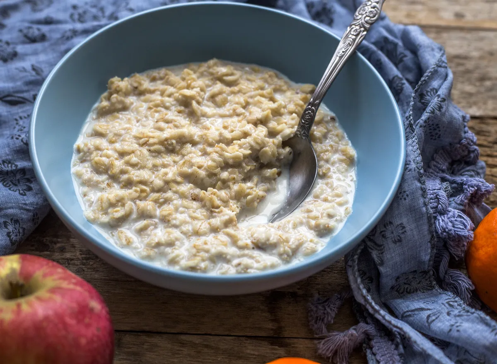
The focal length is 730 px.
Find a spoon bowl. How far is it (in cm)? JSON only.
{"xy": [298, 174], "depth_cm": 37.4}
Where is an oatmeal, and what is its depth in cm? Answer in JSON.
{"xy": [209, 168], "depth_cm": 35.4}
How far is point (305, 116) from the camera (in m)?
0.376
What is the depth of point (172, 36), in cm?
40.9
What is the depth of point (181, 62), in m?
0.419
